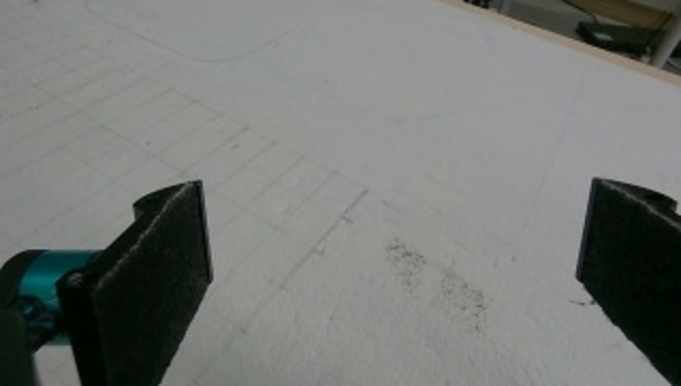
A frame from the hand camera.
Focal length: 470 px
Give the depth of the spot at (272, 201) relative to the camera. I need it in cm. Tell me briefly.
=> Close to 22.0 cm.
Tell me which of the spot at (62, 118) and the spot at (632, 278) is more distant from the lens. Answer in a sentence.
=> The spot at (62, 118) is deeper.
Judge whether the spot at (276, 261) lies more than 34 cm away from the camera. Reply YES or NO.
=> NO
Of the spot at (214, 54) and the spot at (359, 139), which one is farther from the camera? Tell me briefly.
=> The spot at (214, 54), I'd say.
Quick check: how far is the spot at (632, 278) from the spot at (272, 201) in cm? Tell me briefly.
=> Around 16.2 cm.
